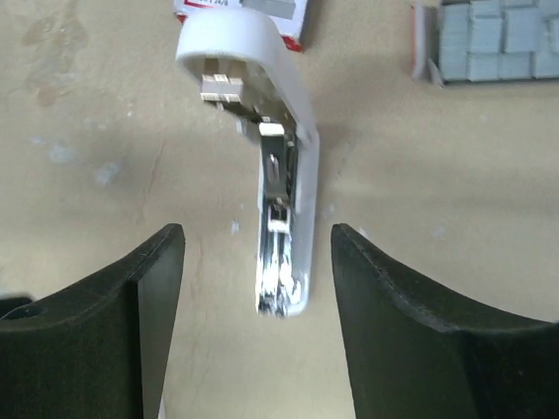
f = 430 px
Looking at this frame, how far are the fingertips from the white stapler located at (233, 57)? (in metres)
The fingertips are 0.06 m from the white stapler located at (233, 57).

